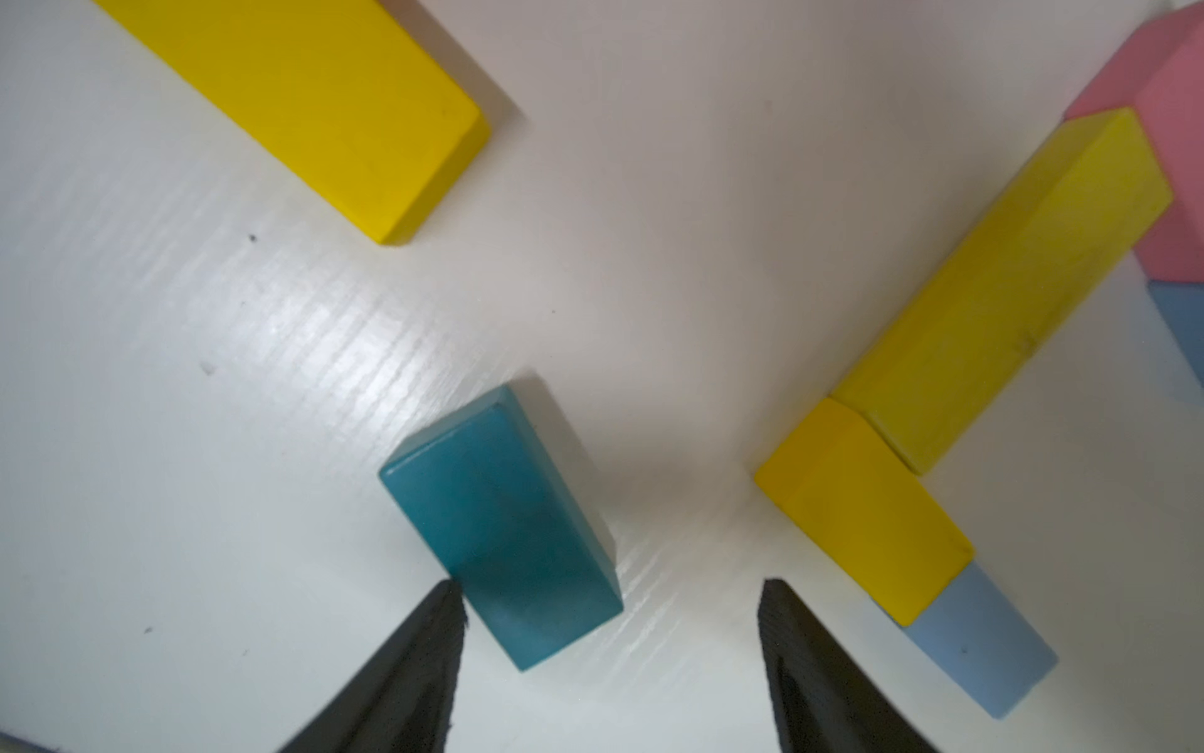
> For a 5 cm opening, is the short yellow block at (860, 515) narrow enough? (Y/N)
Y.
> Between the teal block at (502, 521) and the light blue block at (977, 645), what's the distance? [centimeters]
Estimated: 15.1 cm.
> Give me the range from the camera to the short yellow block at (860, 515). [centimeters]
11.0 cm.
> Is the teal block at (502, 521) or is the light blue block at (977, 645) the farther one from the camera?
The light blue block is more distant.
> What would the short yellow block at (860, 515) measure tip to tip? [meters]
0.063 m or so.
